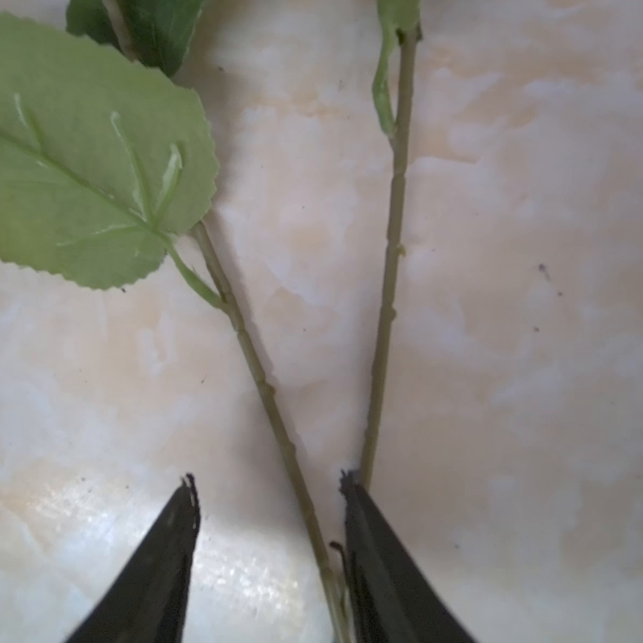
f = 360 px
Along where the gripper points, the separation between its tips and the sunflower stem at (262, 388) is 1in.
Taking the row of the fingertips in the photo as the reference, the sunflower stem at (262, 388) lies above it.
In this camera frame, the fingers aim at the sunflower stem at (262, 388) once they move up.
